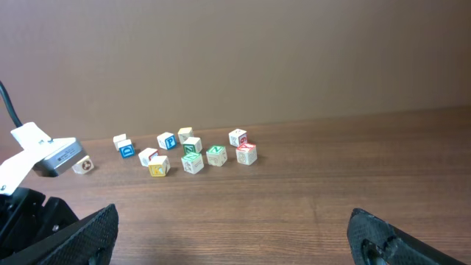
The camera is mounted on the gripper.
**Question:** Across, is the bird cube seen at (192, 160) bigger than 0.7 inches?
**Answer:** Yes

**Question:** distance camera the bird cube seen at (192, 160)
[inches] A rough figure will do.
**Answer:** 18

